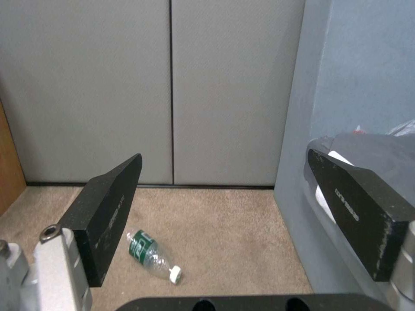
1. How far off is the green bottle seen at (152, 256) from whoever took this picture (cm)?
55.4
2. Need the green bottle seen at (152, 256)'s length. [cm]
20.5
